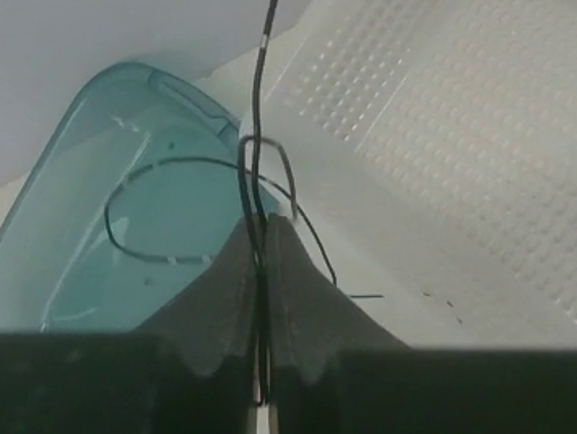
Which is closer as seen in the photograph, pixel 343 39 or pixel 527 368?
pixel 527 368

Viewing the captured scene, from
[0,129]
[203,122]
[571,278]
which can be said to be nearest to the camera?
[571,278]

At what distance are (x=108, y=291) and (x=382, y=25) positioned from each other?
377 millimetres

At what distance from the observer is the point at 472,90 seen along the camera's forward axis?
1.564 ft

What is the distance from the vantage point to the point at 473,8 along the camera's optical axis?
48.3 centimetres

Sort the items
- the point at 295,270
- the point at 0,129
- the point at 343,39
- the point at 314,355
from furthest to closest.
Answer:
the point at 0,129, the point at 343,39, the point at 295,270, the point at 314,355

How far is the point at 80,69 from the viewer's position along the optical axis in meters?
0.568

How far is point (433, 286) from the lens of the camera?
1.562 feet

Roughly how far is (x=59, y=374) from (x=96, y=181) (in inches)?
24.88

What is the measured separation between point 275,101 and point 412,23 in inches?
5.03

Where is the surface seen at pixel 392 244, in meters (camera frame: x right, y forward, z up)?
(0.070, 0.437, -0.018)

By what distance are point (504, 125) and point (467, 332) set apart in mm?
150

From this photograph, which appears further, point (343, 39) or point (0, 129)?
point (0, 129)

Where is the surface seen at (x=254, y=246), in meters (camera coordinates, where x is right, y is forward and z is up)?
(-0.007, 0.122, -0.005)

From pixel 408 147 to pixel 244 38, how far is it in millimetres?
197

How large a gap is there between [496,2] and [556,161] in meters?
0.133

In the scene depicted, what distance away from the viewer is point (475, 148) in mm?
469

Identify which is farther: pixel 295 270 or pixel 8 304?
pixel 8 304

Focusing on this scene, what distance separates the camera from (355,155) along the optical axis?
0.512 m

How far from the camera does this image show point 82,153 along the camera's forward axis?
2.023 feet

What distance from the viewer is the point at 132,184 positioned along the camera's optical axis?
0.644m

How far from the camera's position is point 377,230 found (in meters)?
0.437

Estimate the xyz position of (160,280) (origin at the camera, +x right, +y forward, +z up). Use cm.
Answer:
(-12.3, 60.9, -6.0)
